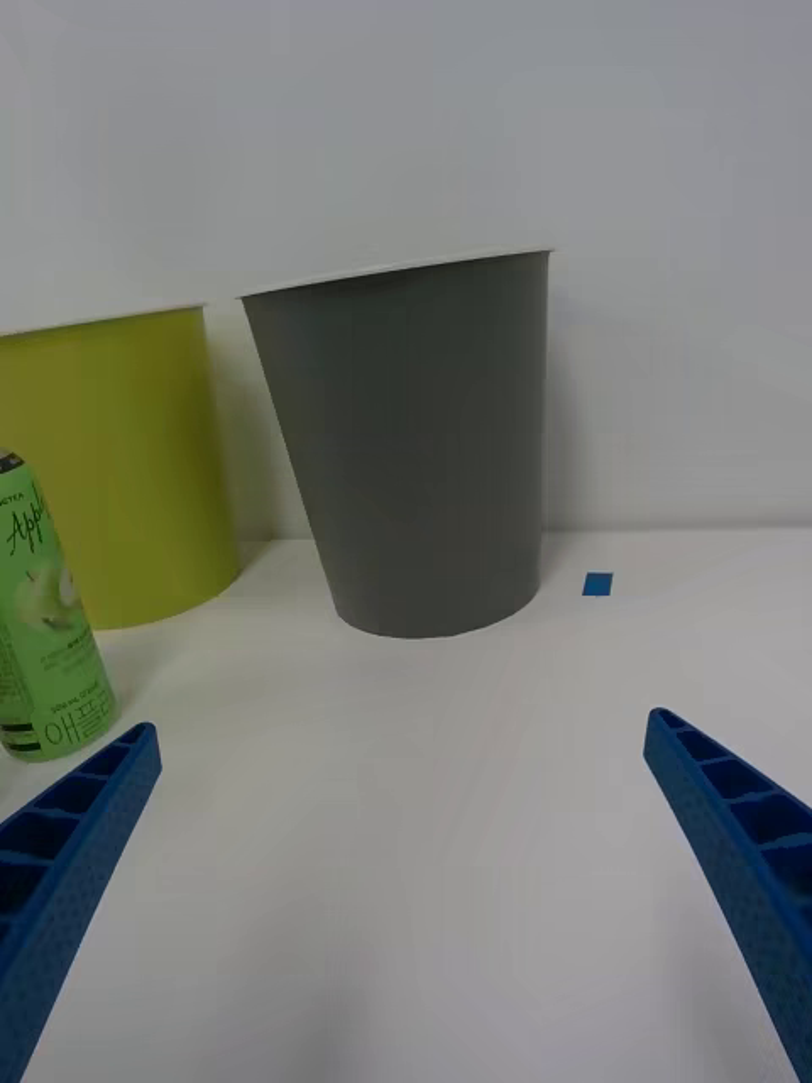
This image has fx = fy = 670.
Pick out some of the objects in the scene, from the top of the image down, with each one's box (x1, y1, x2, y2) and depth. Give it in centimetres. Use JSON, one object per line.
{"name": "dark gray bin", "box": [244, 252, 548, 638], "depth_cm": 37.4}
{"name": "yellow-green bin", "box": [0, 308, 239, 628], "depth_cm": 45.9}
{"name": "green apple drink can", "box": [0, 448, 115, 761], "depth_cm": 36.0}
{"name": "blue square", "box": [582, 572, 614, 597], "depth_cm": 47.9}

